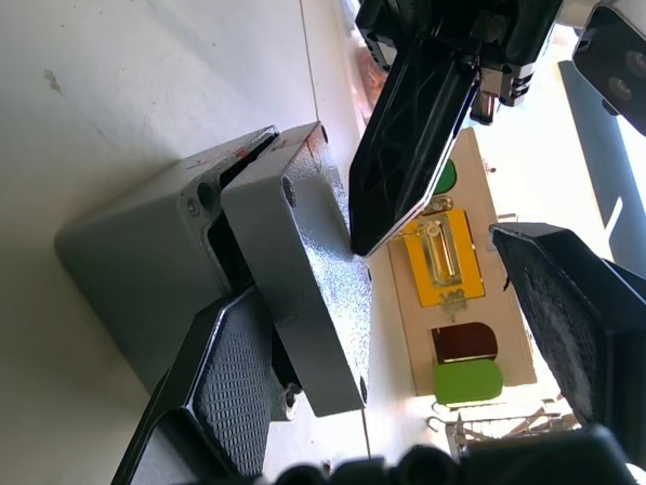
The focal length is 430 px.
How far does the point at column 460, row 220 lie from the point of view of this shot? Give it in millimetres. A rough figure will do. 531
How far is the point at column 253, row 437 from me, looking through this camera? Give it in millimetres. A rough figure will do. 74
With the point at column 553, row 278 as zero, what's the depth of the point at column 303, row 369? Give it in millimetres. A rough figure will do. 32
The point at column 553, row 278 from the point at column 460, row 220, distance? Give it in millimetres. A rough figure will do. 479
What's the spatial distance between the point at column 253, row 437 and the point at column 303, row 369? Give it in millimetres. A rough figure will do. 31
Please tell me whether the point at column 56, row 67 or the point at column 484, row 299 is farther from the camera. point at column 484, row 299
Find the real distance, not the image one, between the point at column 484, row 299 and the point at column 56, row 67. Give it in millimetres. A rough figure will do. 526
